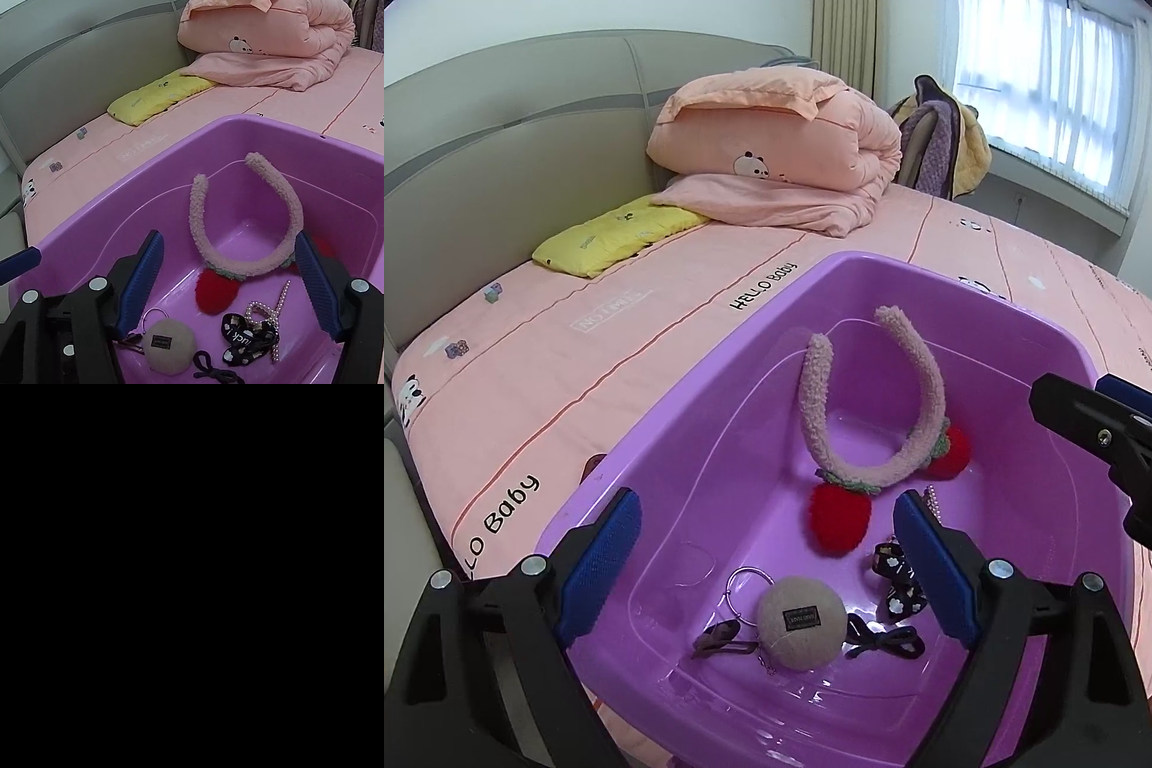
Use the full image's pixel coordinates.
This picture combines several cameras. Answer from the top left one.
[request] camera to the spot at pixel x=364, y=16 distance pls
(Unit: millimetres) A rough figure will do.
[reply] 892
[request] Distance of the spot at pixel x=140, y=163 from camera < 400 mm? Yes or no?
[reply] No.
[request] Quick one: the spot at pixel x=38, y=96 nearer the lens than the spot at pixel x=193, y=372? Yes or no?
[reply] No.
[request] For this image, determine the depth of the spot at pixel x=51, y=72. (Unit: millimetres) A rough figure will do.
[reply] 763
